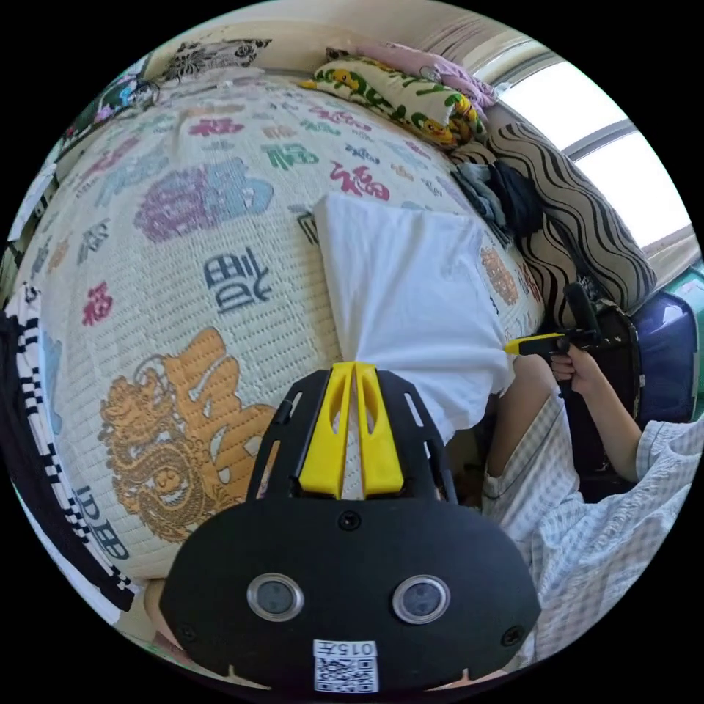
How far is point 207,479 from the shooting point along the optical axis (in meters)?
0.14

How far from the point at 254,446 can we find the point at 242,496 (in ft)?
0.17

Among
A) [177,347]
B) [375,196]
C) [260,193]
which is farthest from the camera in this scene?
[375,196]

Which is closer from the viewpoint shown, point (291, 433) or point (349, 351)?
point (291, 433)

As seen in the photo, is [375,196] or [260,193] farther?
[375,196]

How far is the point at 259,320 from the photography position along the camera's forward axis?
19.2 cm

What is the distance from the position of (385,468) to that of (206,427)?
0.17m

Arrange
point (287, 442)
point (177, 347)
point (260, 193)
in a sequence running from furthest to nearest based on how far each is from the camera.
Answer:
point (260, 193) > point (177, 347) > point (287, 442)

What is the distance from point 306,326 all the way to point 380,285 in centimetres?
10.0

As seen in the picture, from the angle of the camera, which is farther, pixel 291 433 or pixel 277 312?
pixel 277 312

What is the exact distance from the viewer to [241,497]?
0.15m

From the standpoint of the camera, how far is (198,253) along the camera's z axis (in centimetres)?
17.3

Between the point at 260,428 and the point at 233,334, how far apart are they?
3.67 inches

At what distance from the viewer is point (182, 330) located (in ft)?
0.52

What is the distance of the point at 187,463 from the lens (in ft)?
0.45

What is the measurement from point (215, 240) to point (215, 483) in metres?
0.26

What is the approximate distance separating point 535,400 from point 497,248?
513mm

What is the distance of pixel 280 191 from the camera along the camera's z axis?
9.14 inches

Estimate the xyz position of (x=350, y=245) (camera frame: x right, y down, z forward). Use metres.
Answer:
(-0.005, -0.138, 0.229)

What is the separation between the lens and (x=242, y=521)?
43 millimetres

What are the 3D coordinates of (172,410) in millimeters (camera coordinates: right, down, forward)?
(-166, 46, 140)

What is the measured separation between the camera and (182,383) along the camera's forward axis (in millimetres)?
149

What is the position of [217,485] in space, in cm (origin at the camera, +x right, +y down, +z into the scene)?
(-12.6, 11.5, 14.2)
